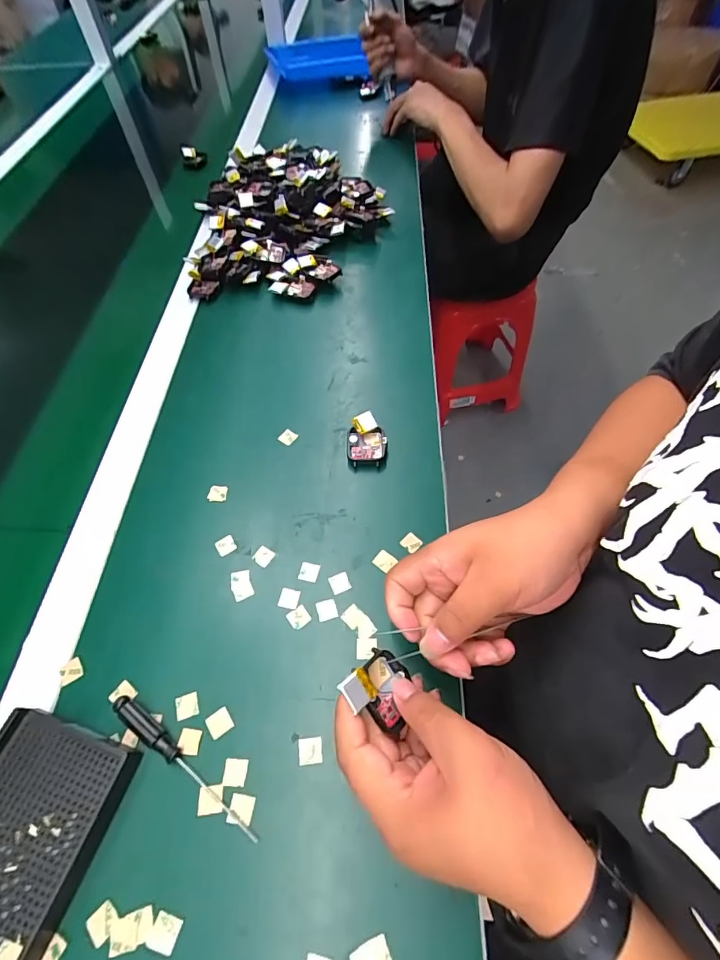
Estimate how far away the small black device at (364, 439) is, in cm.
43.2
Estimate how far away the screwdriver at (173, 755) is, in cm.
29.1
